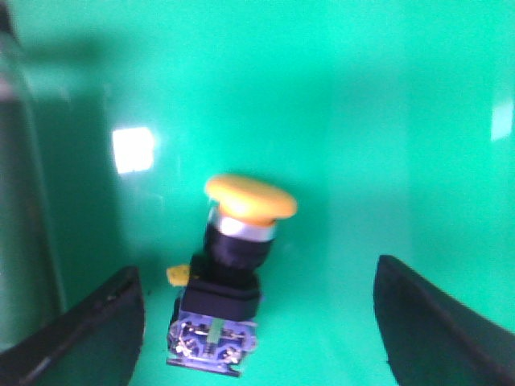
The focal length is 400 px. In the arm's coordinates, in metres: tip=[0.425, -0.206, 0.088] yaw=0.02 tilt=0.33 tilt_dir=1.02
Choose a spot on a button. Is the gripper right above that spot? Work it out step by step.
Button: pixel (234, 266)
Spot straight below the gripper: (246, 258)
Gap right in the picture ≈ -0.004 m
Gap up in the picture ≈ -0.004 m
Picture right, in the arm's axes = (cos(yaw), sin(yaw)) = (cos(0.02), sin(0.02)) = (1.000, 0.020)
Picture up, in the arm's axes = (-sin(yaw), cos(yaw)) = (-0.020, 1.000)
Move = gap right * picture right + gap up * picture up = -0.004 * (1.000, 0.020) + (-0.004) * (-0.020, 1.000) = (-0.004, -0.004) m
New position = tip + move = (0.425, -0.206) + (-0.004, -0.004) = (0.421, -0.210) m
Length of the move = sqrt((-0.004)^2 + (-0.004)^2) = 0.006 m
Lined up (within 0.02 m)? 0.006 < 0.02, so yes
